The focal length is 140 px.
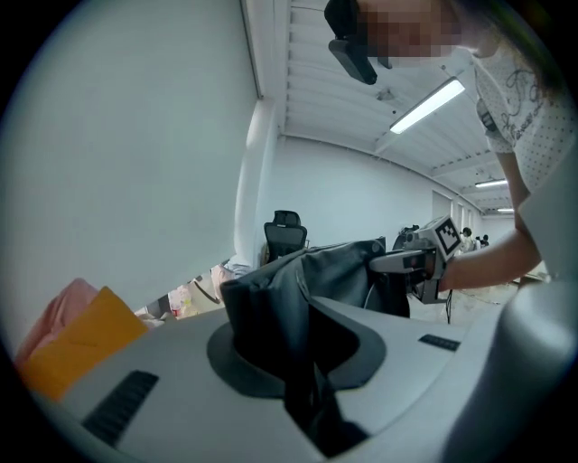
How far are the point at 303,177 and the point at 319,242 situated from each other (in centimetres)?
124.8

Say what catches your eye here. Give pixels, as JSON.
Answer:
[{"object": "dark fabric", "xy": [293, 290]}]

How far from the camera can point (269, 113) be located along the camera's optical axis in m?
1.325

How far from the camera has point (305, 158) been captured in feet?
7.808

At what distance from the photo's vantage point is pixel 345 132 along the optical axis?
215.6cm

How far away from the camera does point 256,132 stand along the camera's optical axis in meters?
1.322

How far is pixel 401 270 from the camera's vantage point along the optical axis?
18.9 centimetres

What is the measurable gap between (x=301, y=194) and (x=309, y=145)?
1018 millimetres

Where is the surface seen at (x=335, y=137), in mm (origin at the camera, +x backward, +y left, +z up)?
(-2252, -850, 1805)

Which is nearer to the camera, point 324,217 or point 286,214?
point 286,214

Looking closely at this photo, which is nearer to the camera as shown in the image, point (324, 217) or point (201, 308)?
point (201, 308)

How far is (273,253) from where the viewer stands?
1572mm

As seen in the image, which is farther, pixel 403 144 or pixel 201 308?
pixel 403 144

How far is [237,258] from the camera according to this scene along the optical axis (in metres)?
1.396

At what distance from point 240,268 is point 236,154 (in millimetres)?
1117

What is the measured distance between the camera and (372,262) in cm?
21.0

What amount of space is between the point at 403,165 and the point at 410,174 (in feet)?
1.321

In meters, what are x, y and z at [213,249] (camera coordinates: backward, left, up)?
(-0.966, 0.602, -0.137)
